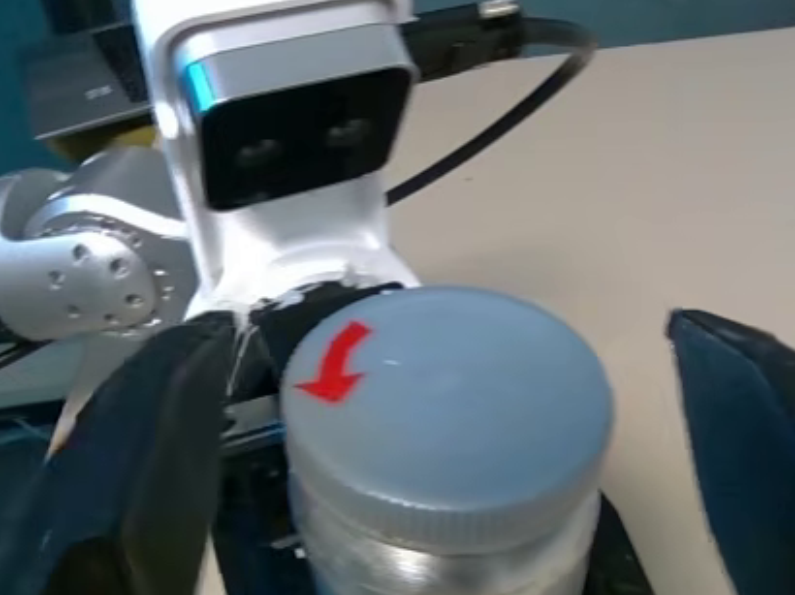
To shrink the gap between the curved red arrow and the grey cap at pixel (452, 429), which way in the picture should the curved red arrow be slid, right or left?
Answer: right
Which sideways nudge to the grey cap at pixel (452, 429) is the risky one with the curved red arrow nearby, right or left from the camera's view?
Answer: left
